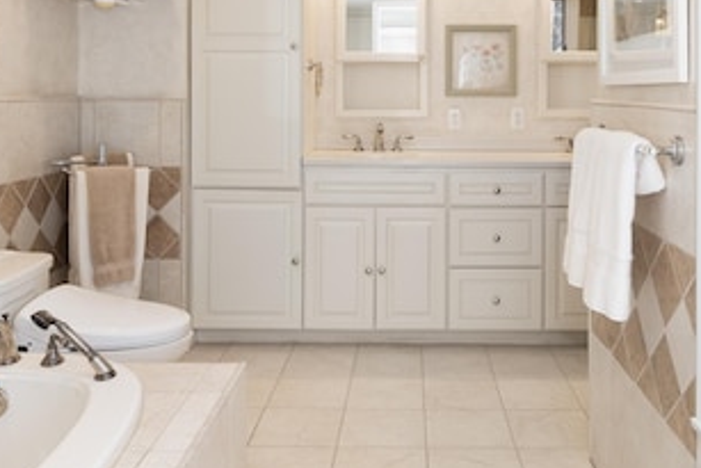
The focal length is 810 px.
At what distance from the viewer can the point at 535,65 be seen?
4.29m

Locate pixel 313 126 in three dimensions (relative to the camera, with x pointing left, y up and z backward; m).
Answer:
(0.19, 0.57, -4.25)

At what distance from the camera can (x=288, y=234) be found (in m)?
3.95

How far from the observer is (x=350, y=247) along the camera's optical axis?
156 inches

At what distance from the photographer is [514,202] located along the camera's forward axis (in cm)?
387

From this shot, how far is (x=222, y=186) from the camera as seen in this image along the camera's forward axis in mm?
3921

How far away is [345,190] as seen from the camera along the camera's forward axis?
3.92m

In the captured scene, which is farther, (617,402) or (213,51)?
(213,51)

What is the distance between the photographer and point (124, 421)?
1759 mm

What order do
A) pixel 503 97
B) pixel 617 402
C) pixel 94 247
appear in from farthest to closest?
1. pixel 503 97
2. pixel 94 247
3. pixel 617 402

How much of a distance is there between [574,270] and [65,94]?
250 cm

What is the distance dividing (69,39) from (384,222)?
1.69 m

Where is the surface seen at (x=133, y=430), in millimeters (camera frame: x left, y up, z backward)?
(458, -414, -1777)

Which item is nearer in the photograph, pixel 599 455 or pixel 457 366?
pixel 599 455

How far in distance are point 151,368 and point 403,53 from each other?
2.60 m

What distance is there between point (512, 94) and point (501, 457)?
2180mm

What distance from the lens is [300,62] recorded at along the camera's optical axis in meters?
3.84

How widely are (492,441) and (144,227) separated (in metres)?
1.78

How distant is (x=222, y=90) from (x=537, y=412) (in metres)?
2.04

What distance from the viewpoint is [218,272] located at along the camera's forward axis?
398 cm

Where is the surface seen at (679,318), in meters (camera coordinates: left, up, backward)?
(-0.75, -0.19, -1.84)

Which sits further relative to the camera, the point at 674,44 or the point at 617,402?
the point at 617,402

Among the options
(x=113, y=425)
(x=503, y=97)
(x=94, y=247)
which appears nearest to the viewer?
(x=113, y=425)
